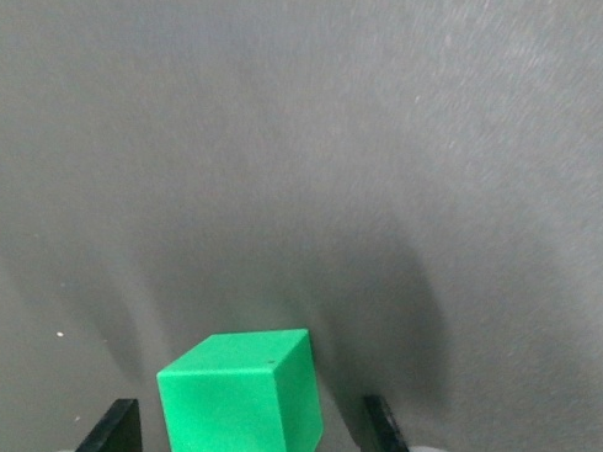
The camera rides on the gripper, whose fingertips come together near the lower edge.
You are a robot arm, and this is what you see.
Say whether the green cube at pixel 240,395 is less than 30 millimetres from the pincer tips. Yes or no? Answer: No.
